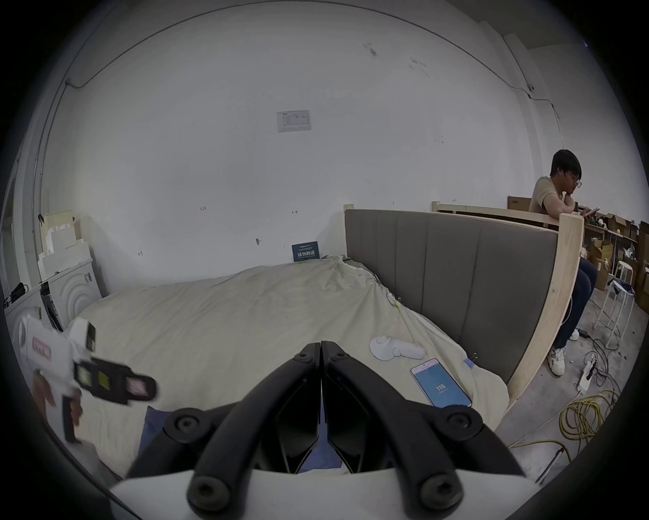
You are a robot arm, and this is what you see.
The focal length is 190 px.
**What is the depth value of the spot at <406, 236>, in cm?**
55.2 centimeters

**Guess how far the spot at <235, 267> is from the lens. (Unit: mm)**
1216 millimeters

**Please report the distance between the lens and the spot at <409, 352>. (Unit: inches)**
15.1 inches

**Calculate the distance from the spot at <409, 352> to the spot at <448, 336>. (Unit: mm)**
101 millimeters

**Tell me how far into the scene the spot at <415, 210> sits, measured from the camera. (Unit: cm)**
141.9 centimeters

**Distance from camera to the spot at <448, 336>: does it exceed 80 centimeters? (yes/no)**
no

